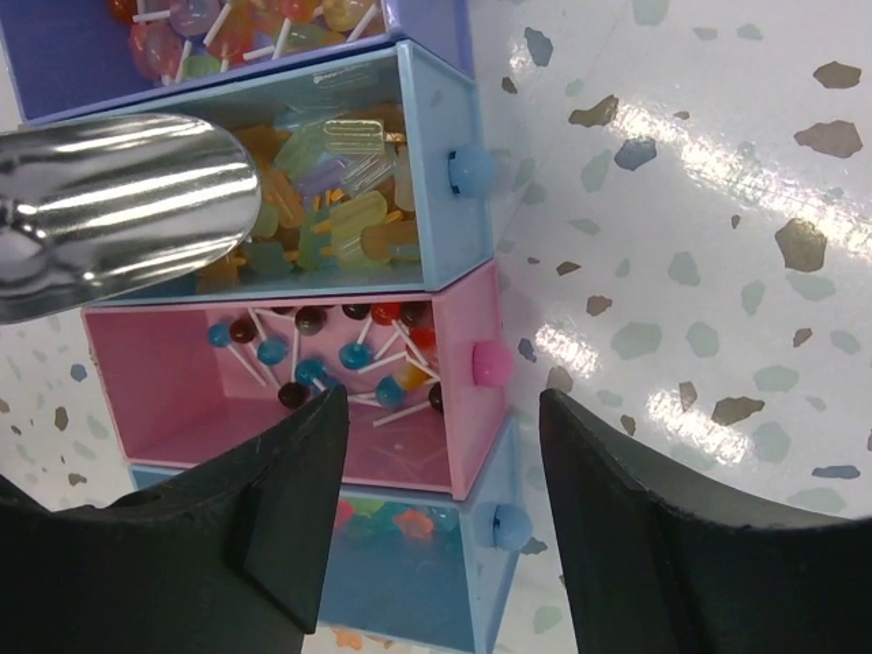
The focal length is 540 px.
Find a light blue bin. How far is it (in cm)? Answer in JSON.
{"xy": [438, 96], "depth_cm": 17.8}
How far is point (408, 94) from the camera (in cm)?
15.7
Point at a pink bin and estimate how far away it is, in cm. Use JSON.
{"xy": [185, 402], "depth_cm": 27.7}
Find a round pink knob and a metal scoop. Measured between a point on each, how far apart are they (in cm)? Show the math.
Round pink knob: pixel (492, 357), depth ≈ 21.1 cm
Metal scoop: pixel (119, 205), depth ≈ 16.3 cm
Difference in the image plane ≈ 12.8 cm
Depth difference = 21.1 - 16.3 = 4.8 cm
Straight-line distance = √(difference in the image plane² + depth difference²) = √(12.8² + 4.8²) = 13.7 cm
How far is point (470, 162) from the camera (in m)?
0.190
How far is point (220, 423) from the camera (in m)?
0.270
